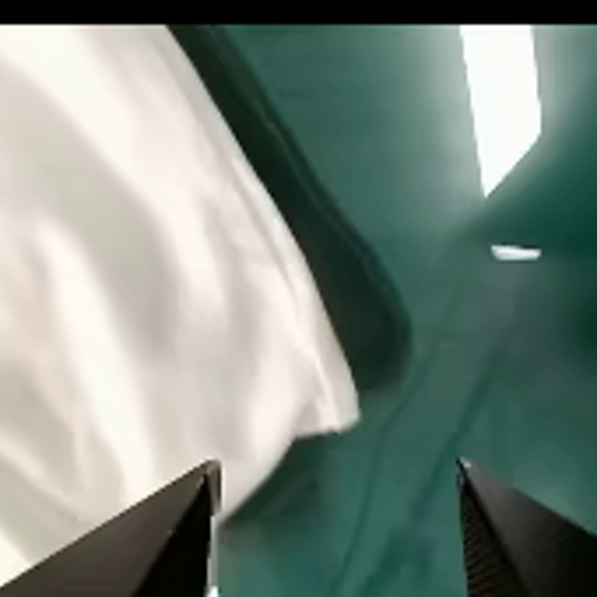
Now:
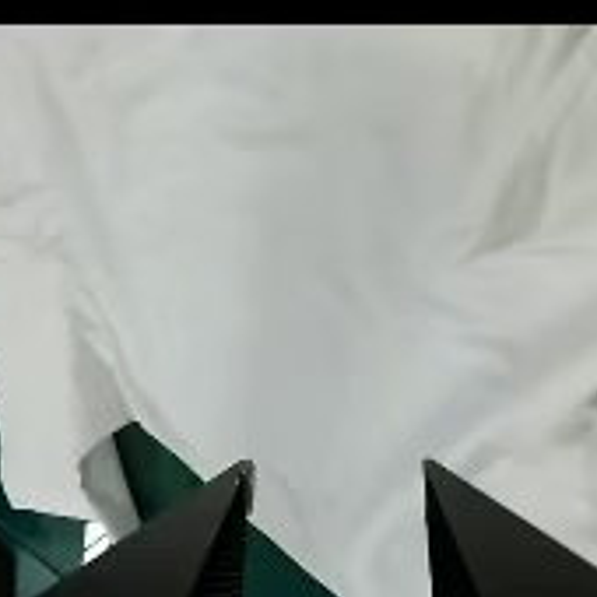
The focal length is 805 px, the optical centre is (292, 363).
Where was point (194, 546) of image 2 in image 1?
on the gripper
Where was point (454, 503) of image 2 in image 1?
on the gripper
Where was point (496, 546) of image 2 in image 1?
on the gripper
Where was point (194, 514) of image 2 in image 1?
on the gripper
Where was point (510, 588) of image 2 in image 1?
on the gripper
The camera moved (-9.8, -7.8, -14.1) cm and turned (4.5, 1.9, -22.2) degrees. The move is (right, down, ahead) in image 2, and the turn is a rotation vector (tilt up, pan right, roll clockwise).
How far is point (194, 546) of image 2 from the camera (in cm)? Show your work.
Same point in image 1: it moves with the camera, so can't triangulate
Depth by eye ≈ 12.4 cm
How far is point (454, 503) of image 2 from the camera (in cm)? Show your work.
Same point in image 1: it moves with the camera, so can't triangulate
Depth by eye ≈ 14.9 cm
